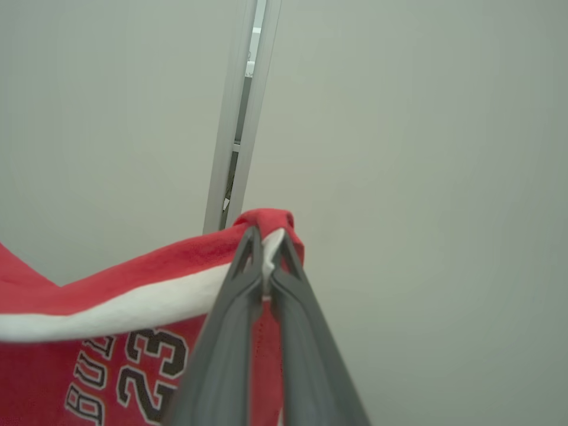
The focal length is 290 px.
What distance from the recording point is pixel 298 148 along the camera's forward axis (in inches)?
24.22

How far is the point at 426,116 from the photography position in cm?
56.8

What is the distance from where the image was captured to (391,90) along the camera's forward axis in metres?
0.569

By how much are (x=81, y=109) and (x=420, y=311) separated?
3.001 ft

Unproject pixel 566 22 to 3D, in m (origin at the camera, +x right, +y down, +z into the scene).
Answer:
(0.476, -0.321, 0.505)

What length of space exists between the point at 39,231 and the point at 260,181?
0.662 m

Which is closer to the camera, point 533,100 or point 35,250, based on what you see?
point 533,100

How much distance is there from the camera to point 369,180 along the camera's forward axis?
1.993 ft

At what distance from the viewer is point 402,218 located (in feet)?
2.010

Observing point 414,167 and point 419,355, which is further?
point 419,355

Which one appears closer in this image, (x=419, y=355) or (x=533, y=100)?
(x=533, y=100)

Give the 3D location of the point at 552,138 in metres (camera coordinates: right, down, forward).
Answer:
(0.474, -0.132, 0.545)

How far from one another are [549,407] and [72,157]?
48.90 inches

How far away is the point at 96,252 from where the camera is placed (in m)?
0.737

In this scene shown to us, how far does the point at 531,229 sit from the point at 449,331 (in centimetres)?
25.6

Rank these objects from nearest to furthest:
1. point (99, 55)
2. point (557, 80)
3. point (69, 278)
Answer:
point (557, 80)
point (99, 55)
point (69, 278)

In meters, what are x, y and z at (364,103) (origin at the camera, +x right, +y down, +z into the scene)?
(0.154, -0.212, 0.580)

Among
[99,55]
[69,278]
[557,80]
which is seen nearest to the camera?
[557,80]

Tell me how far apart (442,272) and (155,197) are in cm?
65.7

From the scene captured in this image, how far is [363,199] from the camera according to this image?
616mm

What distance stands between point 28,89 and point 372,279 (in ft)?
3.185

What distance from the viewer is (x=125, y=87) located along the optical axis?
643 millimetres

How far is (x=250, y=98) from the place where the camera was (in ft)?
2.006
